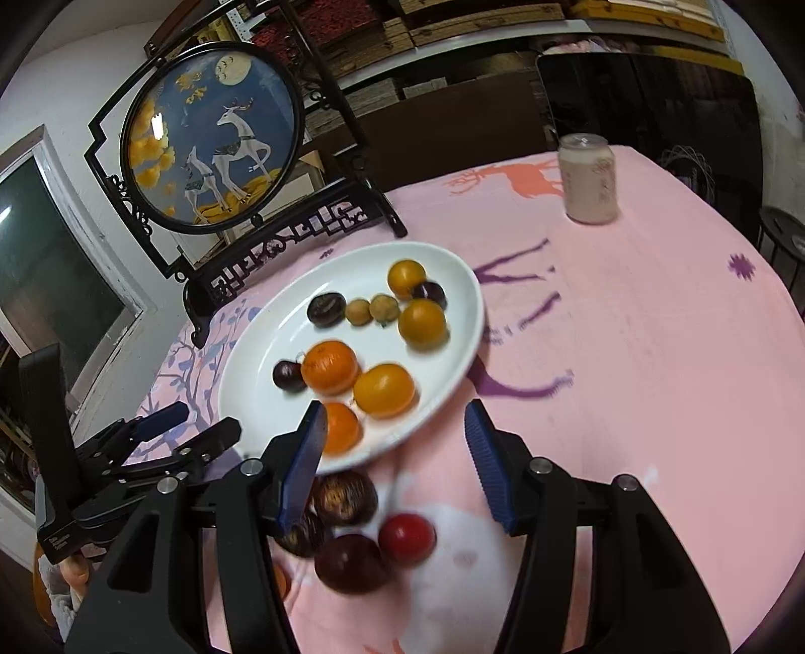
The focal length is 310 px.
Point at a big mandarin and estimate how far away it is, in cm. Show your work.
Pixel: (330, 365)
Edge pixels: (317, 344), (342, 394)
Size in pixels = √((342 − 317)² + (394 − 344)²) = 56 px
Real size ≈ 4.3 cm
Distance from the camera = focal length × real size / size in pixels = 310 × 4.3 / 56 = 23.8 cm
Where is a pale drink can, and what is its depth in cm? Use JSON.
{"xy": [590, 177], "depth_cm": 23.7}
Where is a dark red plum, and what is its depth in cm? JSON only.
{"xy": [349, 562], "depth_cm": 12.2}
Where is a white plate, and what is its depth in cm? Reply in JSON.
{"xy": [262, 362], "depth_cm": 30.8}
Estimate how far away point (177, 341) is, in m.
0.487
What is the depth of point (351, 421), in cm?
19.2
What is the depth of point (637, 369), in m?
0.158
